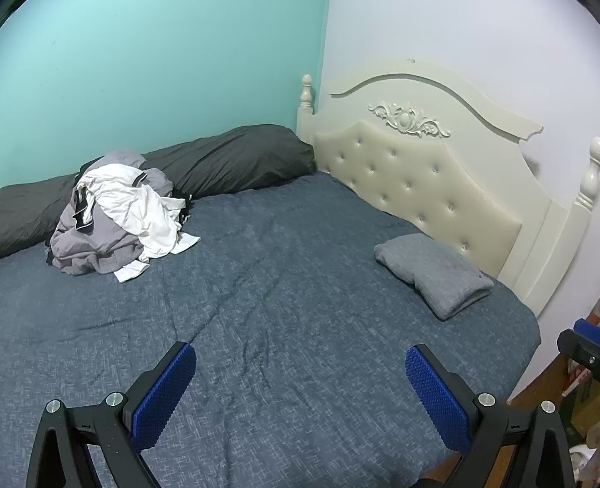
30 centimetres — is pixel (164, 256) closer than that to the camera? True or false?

false

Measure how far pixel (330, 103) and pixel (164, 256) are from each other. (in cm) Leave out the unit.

103.4

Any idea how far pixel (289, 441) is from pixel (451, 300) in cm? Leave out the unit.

44.9

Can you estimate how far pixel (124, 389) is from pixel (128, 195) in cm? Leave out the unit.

60.0

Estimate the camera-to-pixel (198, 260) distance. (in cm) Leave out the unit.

68.7

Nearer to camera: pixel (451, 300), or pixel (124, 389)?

pixel (124, 389)

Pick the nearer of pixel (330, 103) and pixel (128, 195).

pixel (128, 195)

